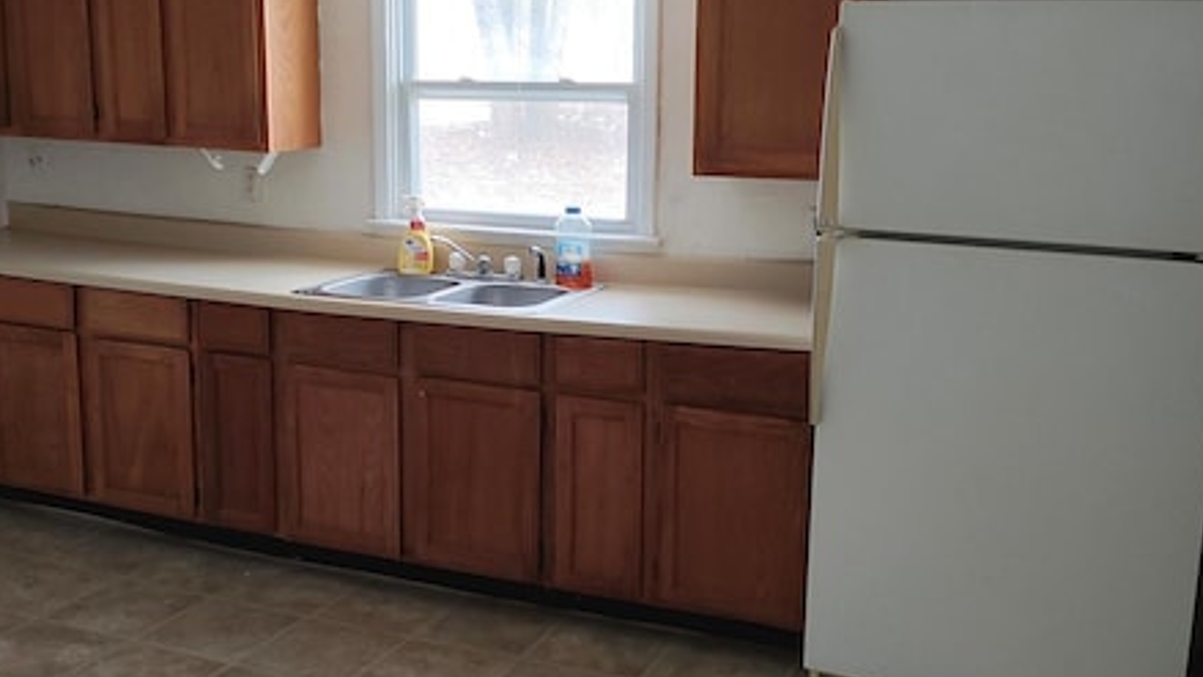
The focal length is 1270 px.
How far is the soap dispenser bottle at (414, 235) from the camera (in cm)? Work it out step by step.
Edge pixels: (415, 197), (415, 275)
Physical span ~ 24.9 cm
Span in the image = 275 - 197 = 78 px
Depth = focal length * physical span / span in the image = 1270 * 24.9 / 78 = 405.4 cm
